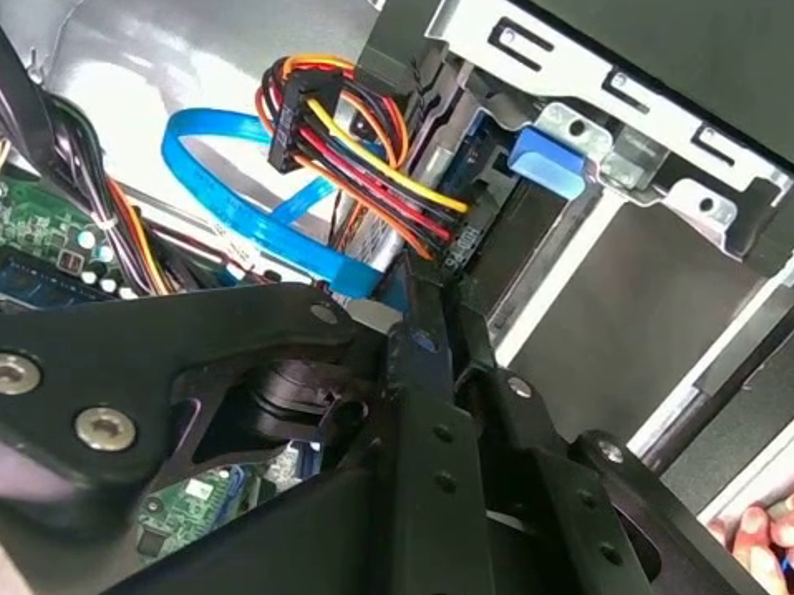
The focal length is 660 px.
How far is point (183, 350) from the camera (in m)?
0.088
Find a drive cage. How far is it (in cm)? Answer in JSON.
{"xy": [639, 159], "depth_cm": 15.0}
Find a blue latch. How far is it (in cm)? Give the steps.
Pixel: (547, 159)
Edges: (513, 146), (584, 181)
Size in pixels = √((584 − 513)² + (181 − 146)²) = 79 px
Physical size ≈ 1.7 cm
Distance = focal length × physical size ÷ size in pixels = 660 × 1.7 ÷ 79 = 14.2 cm
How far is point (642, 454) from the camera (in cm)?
17.2
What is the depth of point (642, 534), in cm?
10.8
